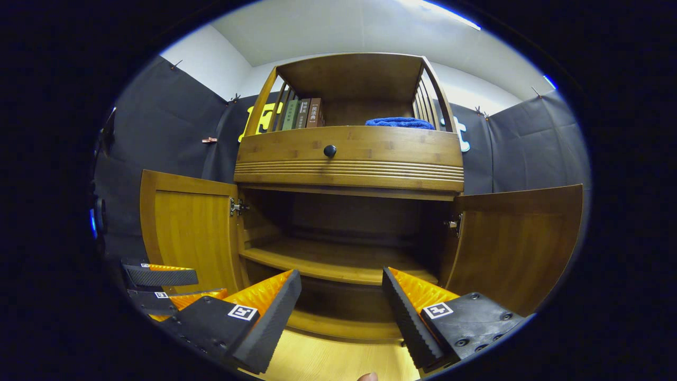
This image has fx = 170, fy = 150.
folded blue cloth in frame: yes
